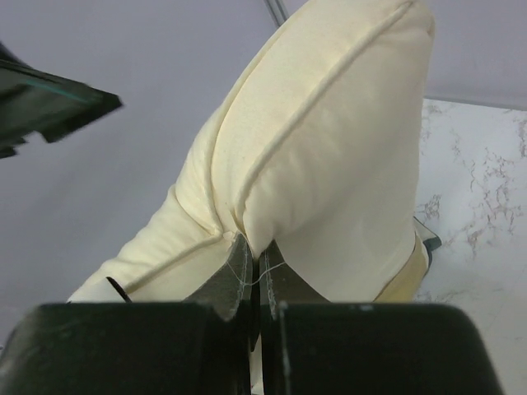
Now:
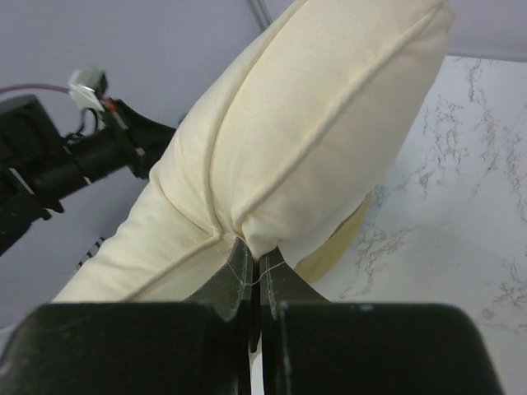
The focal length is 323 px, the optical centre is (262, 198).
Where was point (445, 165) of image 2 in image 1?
[495, 225]
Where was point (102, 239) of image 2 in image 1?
hidden
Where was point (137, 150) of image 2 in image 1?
moved
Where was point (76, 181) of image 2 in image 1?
moved
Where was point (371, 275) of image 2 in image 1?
hidden
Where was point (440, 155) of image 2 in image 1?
[490, 213]
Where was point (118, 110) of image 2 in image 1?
moved
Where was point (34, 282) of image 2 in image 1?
hidden
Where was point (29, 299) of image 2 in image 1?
hidden
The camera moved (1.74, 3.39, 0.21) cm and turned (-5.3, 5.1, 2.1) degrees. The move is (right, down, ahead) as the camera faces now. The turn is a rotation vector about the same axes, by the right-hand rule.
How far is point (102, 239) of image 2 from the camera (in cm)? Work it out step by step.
Same point in image 1: hidden, so can't triangulate
Depth ≈ 80.5 cm
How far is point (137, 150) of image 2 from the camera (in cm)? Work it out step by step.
Same point in image 1: it moved, so can't triangulate
Depth ≈ 40.5 cm
